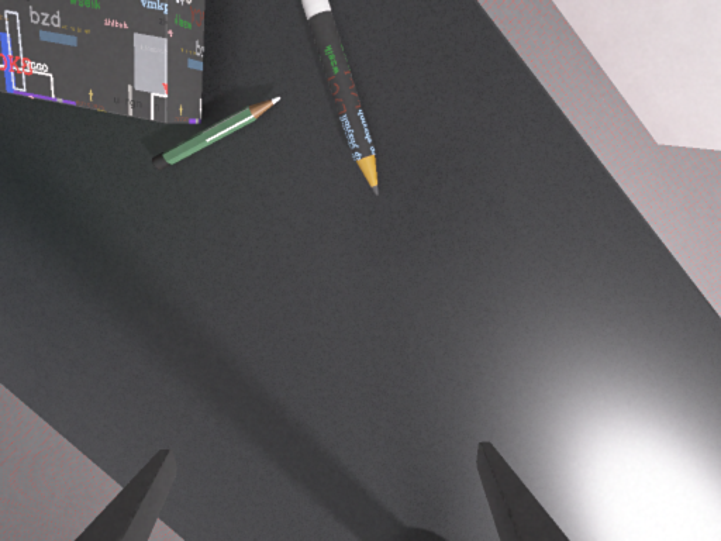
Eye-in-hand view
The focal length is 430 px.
Is the marker near (342, 86) in front of point (123, 158), as seen from the camera?
(A) No (B) Yes
Answer: B
How far away does the pencil near (211, 134) sit from the point where this was shot?
(A) 111.1 centimetres (B) 30.0 centimetres (C) 57.7 centimetres
Answer: B
What is the distance between the camera and point (434, 185)?
(A) 29.9 centimetres (B) 45.4 centimetres
Answer: A
does point (440, 516) exceed 50 centimetres in distance from the camera
(A) Yes (B) No
Answer: B
What's the z-distance of point (641, 3) from the camera?
(A) 74.1 centimetres (B) 154.4 centimetres
Answer: A
